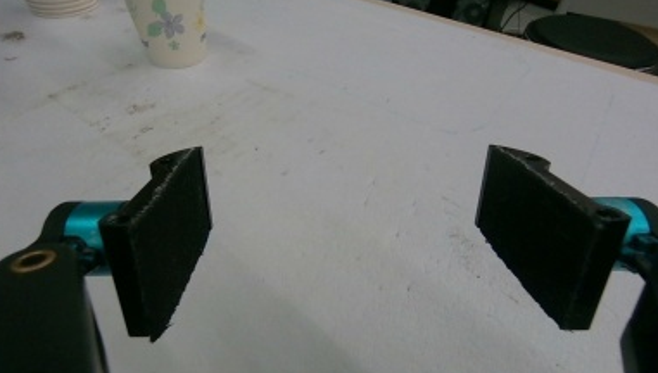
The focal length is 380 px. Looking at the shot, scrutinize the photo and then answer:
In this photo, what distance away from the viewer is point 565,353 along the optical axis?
6.45 inches

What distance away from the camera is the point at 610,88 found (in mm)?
338

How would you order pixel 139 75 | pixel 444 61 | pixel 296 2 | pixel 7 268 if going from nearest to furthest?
pixel 7 268 < pixel 139 75 < pixel 444 61 < pixel 296 2

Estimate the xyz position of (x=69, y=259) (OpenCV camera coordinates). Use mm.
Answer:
(-46, 13, 64)

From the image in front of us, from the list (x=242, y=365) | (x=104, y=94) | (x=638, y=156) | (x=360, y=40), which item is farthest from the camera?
(x=360, y=40)

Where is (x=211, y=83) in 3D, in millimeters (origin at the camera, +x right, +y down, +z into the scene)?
(-99, -87, 312)

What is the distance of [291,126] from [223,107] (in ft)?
0.189

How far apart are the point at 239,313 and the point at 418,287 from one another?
0.086m

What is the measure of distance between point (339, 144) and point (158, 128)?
130 millimetres

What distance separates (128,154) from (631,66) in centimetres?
109.6

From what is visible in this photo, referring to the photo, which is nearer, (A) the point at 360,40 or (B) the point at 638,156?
(B) the point at 638,156

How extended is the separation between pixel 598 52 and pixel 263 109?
97.3 cm

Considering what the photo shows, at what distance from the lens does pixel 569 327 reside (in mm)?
81

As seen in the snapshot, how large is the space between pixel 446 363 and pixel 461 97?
0.737 ft

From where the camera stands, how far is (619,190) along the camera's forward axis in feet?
0.791

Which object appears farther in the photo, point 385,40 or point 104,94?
point 385,40

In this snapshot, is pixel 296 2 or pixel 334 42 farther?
pixel 296 2

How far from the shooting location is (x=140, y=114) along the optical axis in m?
0.274

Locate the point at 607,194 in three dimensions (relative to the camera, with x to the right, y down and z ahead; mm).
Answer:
(172, 5, 239)

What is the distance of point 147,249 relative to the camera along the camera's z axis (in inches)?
2.99

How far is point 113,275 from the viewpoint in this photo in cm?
7.2

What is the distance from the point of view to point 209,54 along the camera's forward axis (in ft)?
1.152

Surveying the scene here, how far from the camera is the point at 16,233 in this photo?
19.1cm
